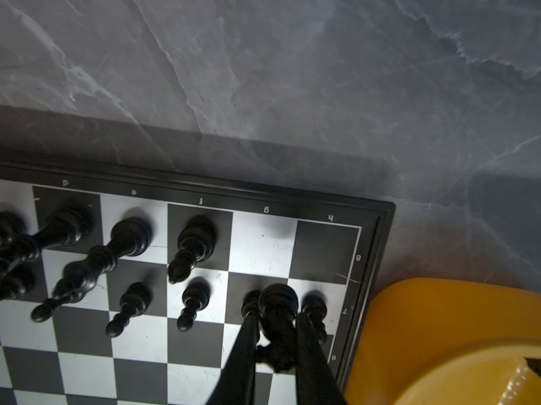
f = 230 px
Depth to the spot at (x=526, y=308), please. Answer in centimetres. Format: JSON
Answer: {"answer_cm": 12.5}
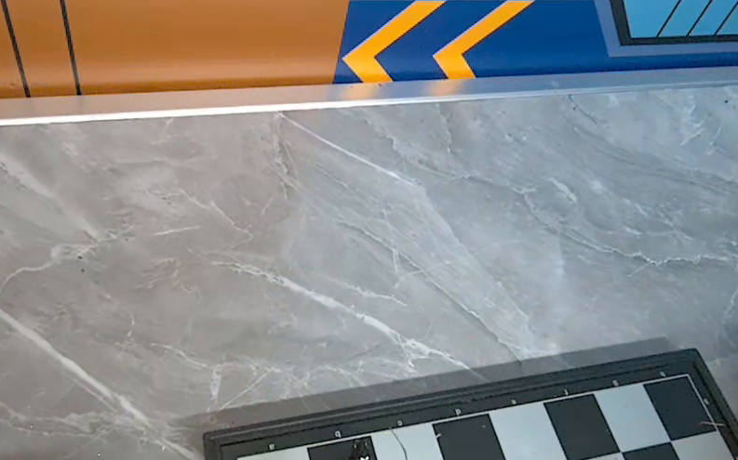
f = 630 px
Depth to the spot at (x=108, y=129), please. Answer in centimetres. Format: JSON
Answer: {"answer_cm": 43.5}
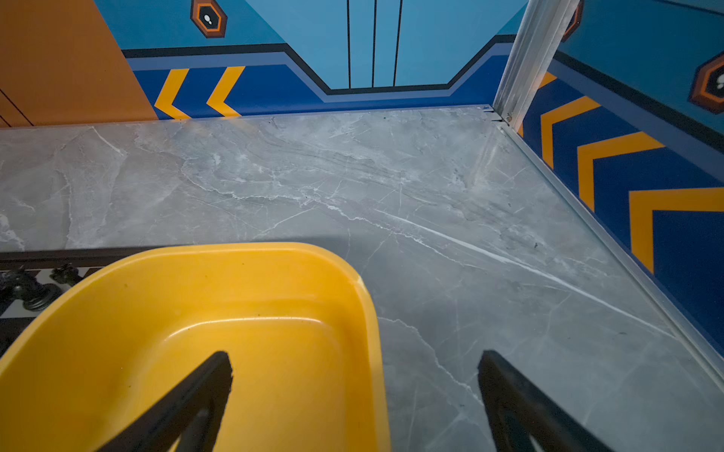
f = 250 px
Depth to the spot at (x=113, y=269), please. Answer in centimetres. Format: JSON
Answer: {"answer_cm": 13.6}
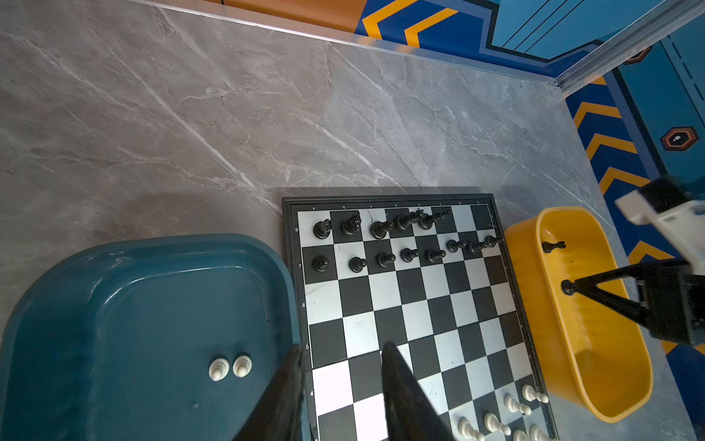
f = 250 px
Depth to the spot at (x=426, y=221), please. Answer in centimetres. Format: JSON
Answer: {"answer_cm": 30.5}
